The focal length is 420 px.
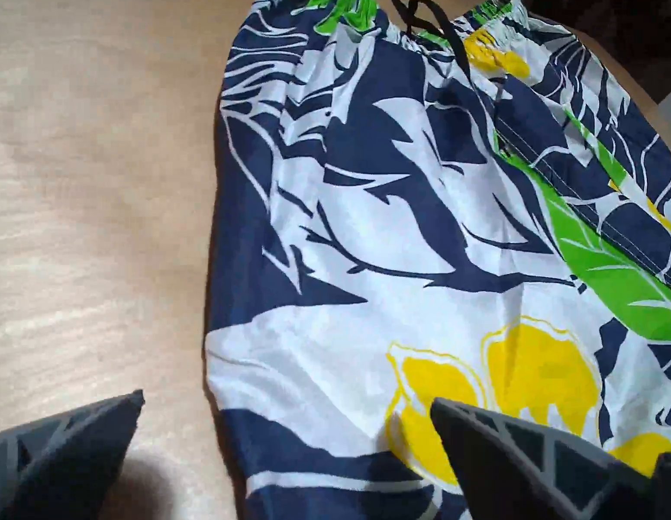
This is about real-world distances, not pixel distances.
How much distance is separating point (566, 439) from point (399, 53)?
22.2 centimetres

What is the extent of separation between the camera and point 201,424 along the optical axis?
0.12 meters

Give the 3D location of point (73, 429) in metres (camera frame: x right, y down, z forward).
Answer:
(-0.053, 0.034, 0.076)

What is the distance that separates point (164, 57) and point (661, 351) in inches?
11.57

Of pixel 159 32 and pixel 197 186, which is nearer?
pixel 197 186

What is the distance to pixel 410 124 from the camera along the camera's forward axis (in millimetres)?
209

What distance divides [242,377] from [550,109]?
278 mm

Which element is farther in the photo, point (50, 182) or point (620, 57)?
point (620, 57)

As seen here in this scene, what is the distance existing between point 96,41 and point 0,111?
0.07m

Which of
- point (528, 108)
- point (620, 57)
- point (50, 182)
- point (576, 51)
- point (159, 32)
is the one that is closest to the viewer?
point (50, 182)

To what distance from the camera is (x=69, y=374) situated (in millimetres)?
109

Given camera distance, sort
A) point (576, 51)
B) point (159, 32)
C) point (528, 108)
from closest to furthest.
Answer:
point (159, 32)
point (528, 108)
point (576, 51)

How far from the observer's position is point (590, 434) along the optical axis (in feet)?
0.55

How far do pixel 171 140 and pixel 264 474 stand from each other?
0.14 meters

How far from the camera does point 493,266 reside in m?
0.19

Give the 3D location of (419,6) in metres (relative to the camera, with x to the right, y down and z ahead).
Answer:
(0.083, -0.245, 0.403)

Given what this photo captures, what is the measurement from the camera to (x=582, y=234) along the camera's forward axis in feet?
0.79

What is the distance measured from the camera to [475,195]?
213 mm

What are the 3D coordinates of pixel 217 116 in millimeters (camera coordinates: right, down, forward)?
(-55, -69, 198)

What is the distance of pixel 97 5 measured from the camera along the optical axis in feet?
0.69

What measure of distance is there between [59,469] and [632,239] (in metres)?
0.29

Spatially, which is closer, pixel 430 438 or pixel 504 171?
pixel 430 438

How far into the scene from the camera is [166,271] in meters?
0.14
